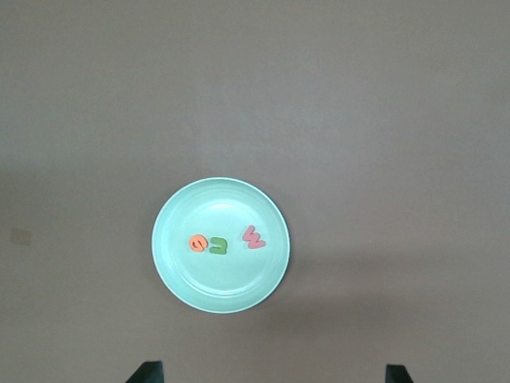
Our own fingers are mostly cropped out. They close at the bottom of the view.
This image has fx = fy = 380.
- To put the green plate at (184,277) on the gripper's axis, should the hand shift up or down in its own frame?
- down
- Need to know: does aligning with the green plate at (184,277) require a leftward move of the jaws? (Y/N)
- Y
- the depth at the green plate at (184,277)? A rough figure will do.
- 56 centimetres
